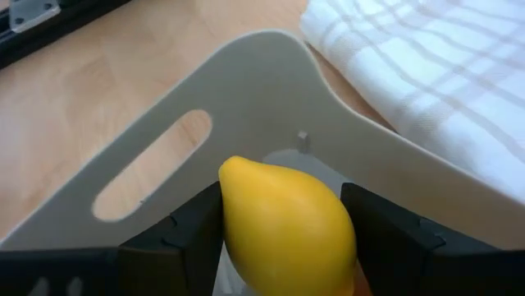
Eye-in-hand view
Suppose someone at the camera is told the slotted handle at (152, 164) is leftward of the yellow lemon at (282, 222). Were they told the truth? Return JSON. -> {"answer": "yes"}
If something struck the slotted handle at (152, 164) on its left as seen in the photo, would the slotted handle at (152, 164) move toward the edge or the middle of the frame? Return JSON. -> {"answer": "the middle"}
